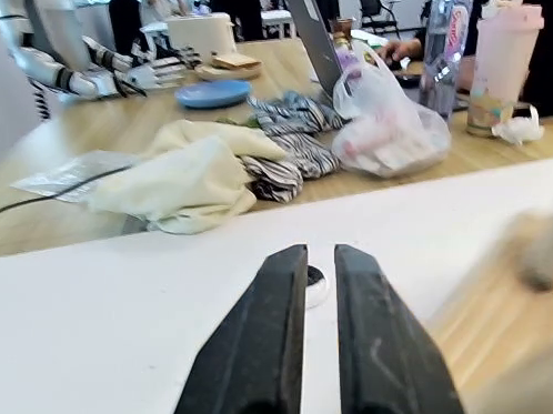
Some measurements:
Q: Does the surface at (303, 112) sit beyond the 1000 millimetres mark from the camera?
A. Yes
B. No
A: B
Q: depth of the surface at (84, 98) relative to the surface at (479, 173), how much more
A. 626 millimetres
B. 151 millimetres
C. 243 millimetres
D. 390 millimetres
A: A
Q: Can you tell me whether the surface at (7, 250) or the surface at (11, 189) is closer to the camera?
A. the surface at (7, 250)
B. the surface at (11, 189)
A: A
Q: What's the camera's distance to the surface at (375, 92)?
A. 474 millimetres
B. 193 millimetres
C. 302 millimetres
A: A
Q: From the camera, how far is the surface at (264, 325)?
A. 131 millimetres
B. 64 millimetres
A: B
